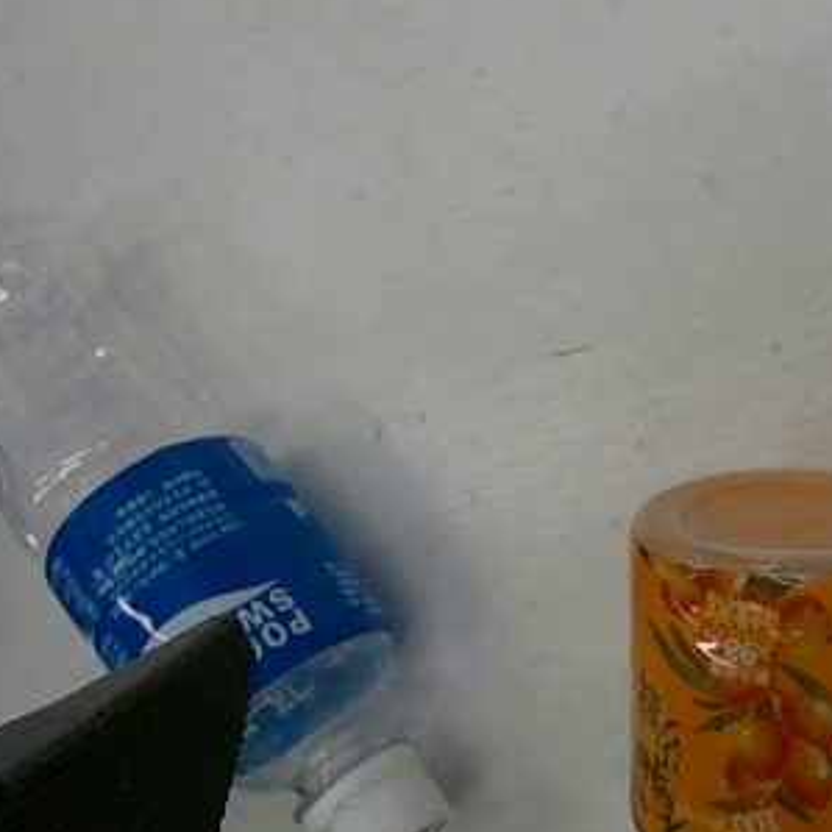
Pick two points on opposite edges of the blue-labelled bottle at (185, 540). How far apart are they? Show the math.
True span: about 6.0 cm
Edges: (78, 624), (276, 470)
Apparent span = sqrt((276 - 78)^2 + (624 - 470)^2) = 251 px
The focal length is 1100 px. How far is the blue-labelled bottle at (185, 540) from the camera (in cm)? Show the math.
Depth = focal length * true span / apparent span = 1100 * 6.0 / 251 = 26.3 cm
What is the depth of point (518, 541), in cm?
28.1
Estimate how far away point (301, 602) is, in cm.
25.9
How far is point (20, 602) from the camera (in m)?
0.375
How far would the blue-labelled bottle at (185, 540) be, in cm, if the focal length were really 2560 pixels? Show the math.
Depth = focal length * true span / apparent span = 2560 * 6.0 / 251 = 61.2 cm
